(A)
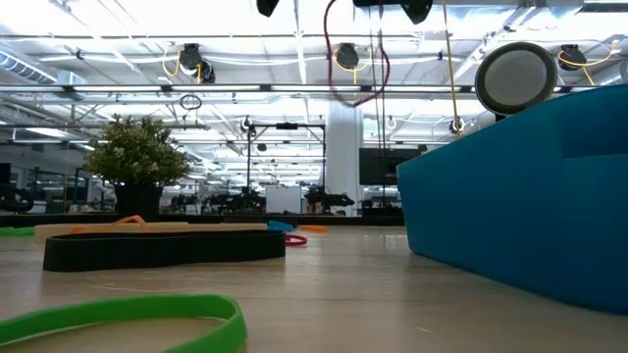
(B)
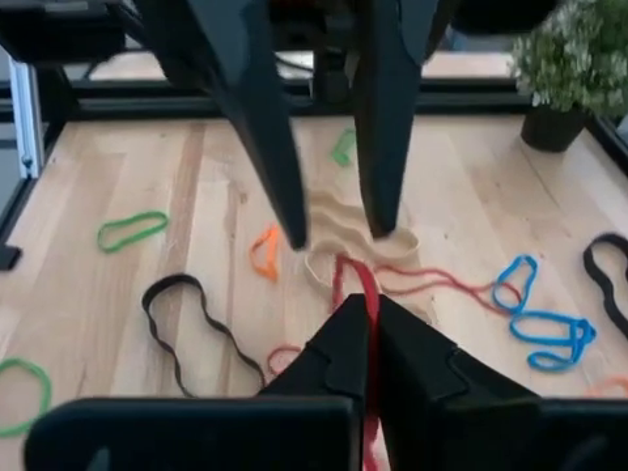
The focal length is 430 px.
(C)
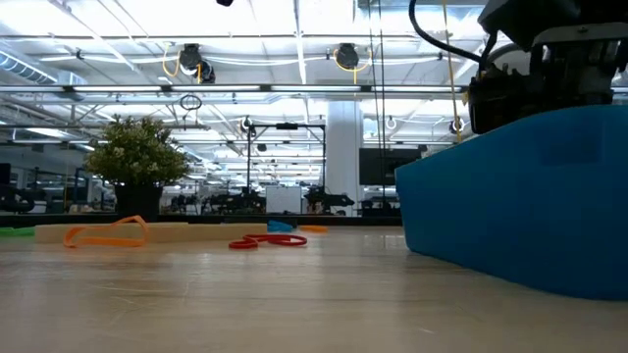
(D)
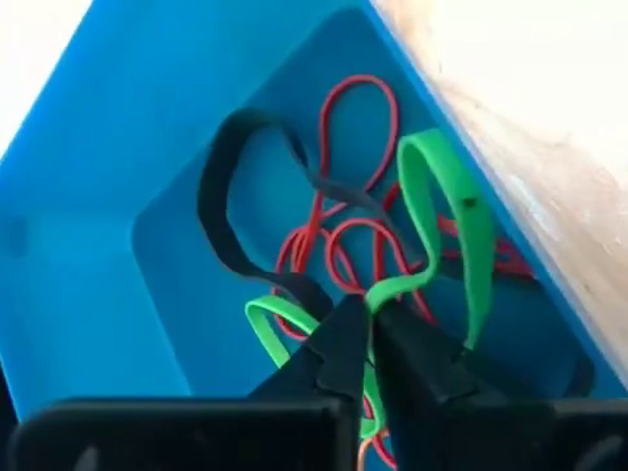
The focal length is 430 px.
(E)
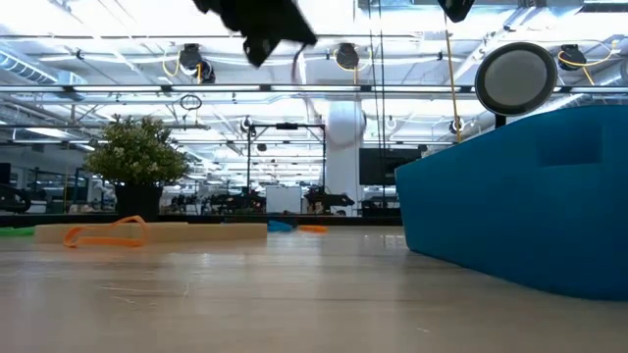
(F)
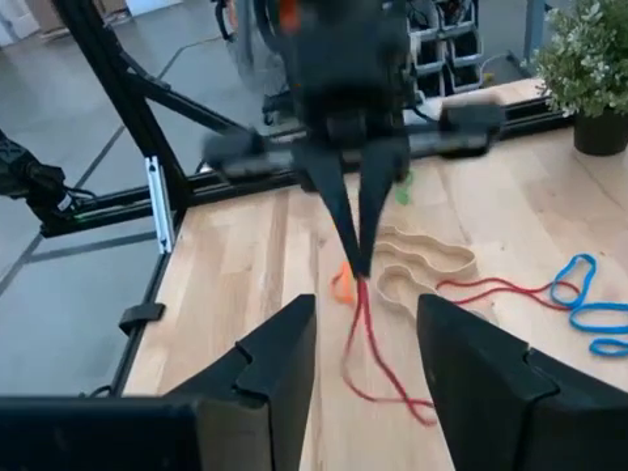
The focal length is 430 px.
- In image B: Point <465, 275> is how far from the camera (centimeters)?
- Point <465, 275> sits about 42.2 cm away.
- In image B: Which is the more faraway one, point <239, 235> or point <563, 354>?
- Point <239, 235> lies farther out.
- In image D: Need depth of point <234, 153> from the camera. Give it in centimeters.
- It's about 17.9 cm away.
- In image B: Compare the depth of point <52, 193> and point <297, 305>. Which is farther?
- It's point <52, 193>.
